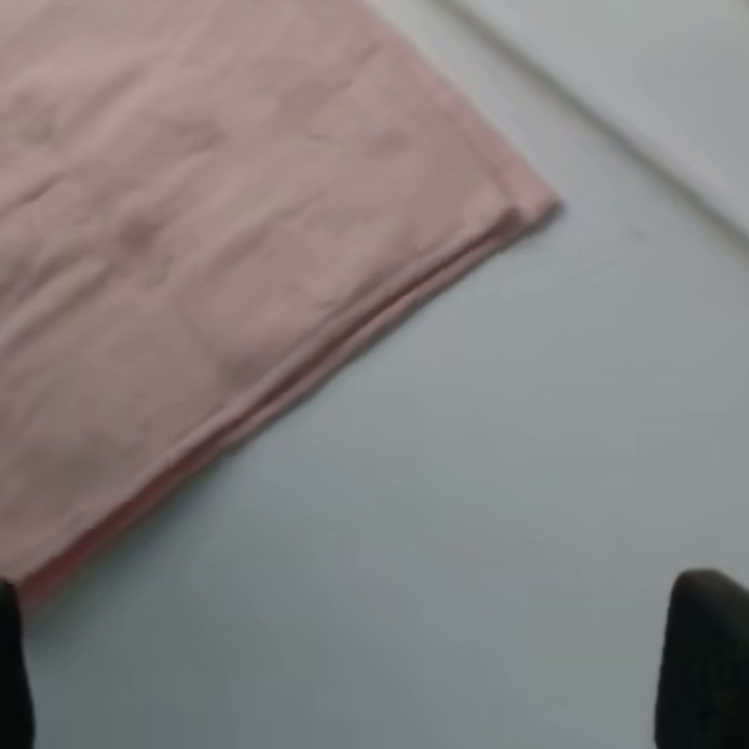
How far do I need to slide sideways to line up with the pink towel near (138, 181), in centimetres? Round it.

Left by 5 centimetres.

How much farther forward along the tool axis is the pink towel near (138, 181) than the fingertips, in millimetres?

Approximately 258 millimetres.

